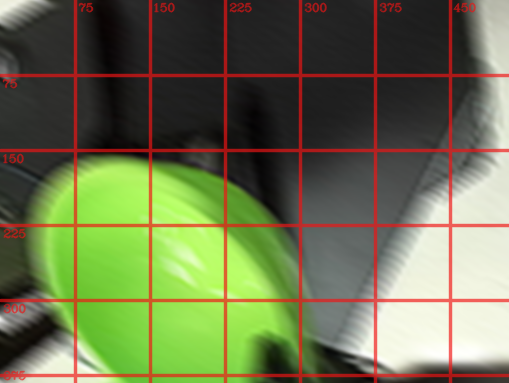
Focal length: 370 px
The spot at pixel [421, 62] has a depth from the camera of 35.8 cm.
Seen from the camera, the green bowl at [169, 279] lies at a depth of 18.3 cm.
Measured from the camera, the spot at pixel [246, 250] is 14.6 cm away.
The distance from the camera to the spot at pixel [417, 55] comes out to 35.9 cm.
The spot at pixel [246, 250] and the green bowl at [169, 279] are 5.9 cm apart.
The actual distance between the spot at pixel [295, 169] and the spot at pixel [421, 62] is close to 15.7 cm.
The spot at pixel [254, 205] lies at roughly 16.4 cm from the camera.
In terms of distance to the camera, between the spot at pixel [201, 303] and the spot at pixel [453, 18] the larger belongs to the spot at pixel [453, 18].
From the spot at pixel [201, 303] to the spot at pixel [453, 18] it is 34.5 cm.
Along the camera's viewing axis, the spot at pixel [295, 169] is 39.0 cm out.
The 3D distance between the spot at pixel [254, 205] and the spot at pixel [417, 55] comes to 28.6 cm.
